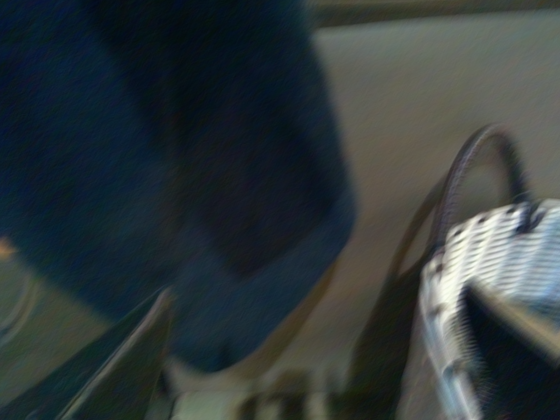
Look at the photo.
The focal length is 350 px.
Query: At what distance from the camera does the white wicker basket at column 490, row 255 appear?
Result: ~33.6cm
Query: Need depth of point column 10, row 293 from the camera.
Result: ~39.0cm
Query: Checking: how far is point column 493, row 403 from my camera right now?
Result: ~8.4cm
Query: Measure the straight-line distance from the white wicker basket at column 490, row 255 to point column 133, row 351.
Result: ~35.2cm
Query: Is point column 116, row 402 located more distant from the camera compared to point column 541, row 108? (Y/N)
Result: N
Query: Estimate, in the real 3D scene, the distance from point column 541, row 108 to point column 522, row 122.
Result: ~1.7cm
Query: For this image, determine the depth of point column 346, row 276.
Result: ~39.3cm
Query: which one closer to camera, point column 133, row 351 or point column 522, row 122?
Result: point column 133, row 351
